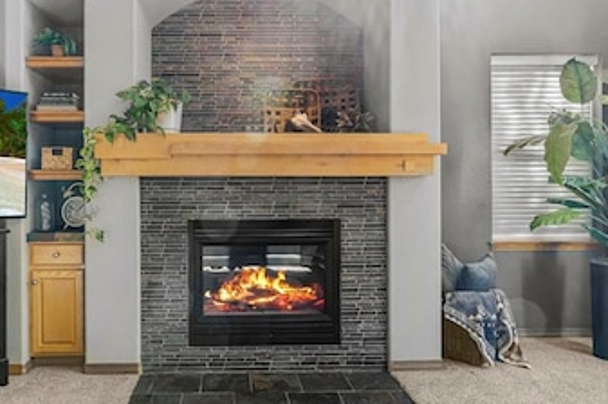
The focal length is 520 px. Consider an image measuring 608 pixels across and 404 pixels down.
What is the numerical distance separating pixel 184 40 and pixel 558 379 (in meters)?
3.66

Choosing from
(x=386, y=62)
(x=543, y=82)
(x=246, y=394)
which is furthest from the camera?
(x=543, y=82)

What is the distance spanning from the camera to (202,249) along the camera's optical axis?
368cm

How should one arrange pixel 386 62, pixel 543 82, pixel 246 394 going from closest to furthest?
pixel 246 394 → pixel 386 62 → pixel 543 82

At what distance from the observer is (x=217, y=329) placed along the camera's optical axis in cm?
364

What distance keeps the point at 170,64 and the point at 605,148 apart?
339 cm

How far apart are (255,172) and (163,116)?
74 cm

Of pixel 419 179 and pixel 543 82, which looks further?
pixel 543 82

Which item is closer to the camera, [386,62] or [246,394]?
[246,394]

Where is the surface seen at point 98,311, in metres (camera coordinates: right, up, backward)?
(-1.44, -0.76, -3.48)

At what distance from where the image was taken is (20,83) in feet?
11.2

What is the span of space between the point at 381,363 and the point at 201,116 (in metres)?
2.33

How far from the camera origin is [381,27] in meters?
3.92

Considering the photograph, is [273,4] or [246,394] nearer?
[246,394]

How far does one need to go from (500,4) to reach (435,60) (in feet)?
4.51

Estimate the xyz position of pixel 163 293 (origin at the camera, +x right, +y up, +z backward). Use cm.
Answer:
(-101, -64, -359)

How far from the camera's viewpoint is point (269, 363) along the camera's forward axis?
3.68 m

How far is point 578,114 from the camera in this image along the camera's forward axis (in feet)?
15.3

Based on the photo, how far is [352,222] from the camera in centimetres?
378

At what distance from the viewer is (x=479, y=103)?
15.4ft

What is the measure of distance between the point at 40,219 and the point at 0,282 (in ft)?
1.99

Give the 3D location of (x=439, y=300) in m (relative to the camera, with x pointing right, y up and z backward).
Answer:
(0.93, -0.69, -3.84)

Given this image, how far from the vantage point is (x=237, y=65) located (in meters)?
4.18
